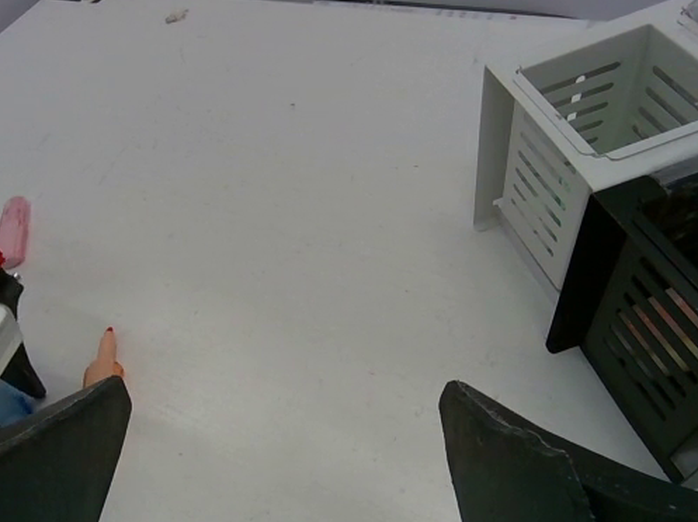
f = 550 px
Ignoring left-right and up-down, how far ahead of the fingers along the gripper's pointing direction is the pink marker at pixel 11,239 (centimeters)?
28.7 centimeters
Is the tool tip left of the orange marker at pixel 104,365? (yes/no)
no
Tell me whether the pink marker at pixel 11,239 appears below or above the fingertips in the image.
above
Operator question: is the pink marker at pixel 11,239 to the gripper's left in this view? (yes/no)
yes
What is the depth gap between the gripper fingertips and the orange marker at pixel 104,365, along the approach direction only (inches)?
5.7 inches
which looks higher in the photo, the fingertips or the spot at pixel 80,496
the fingertips
